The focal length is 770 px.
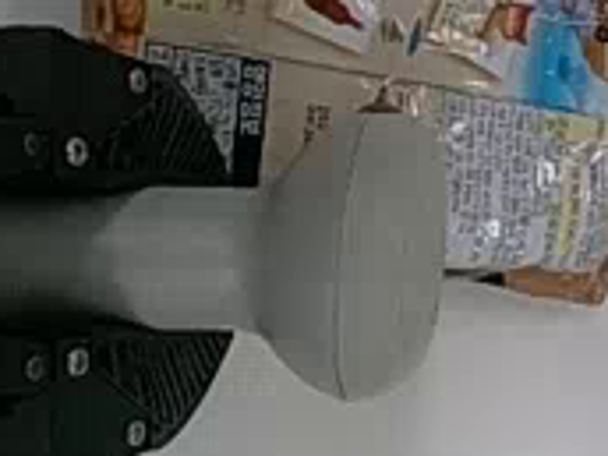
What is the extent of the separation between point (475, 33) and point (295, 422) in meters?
0.155

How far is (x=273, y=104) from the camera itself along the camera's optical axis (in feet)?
0.770

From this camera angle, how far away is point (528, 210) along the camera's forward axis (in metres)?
0.268

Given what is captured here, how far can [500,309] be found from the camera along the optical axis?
31.1cm

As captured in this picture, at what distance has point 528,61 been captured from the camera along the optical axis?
257mm

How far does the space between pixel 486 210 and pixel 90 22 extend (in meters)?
0.136

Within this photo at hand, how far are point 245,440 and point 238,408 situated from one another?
12 millimetres

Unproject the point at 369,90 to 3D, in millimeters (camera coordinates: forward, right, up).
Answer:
(242, 21, 43)

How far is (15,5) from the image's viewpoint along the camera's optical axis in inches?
10.15

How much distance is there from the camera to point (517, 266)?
27.3 cm

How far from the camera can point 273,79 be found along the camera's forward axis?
0.234 meters

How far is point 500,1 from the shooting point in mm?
250

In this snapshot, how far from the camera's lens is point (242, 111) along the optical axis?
233mm

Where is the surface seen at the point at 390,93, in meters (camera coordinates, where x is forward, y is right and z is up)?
(0.244, 0.028, 0.042)

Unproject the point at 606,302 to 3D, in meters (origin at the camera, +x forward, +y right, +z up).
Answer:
(0.324, 0.134, -0.033)
